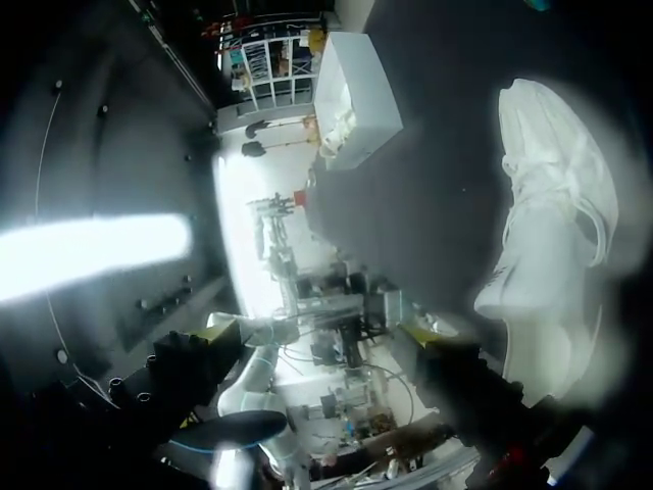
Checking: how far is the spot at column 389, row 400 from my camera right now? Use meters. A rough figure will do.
3.0 m

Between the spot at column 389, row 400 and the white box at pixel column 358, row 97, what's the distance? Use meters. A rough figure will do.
4.3 m

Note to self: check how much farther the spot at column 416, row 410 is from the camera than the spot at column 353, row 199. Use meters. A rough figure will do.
1.1 m

